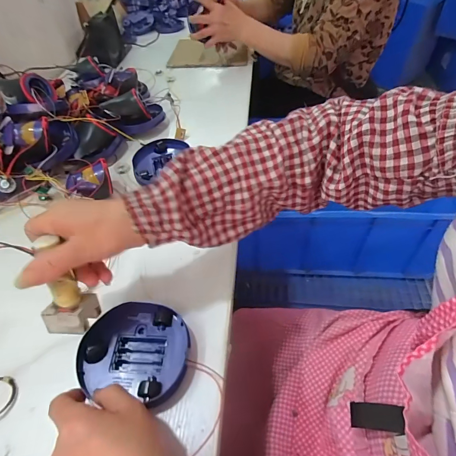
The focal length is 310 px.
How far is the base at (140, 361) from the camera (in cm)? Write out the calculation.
Endpoints: (76, 354), (188, 354)
Real size ≈ 11.7 cm
Size in the image = 188 - 76 = 112 px
Depth = focal length × real size / size in the image = 310 × 11.7 / 112 = 32.4 cm
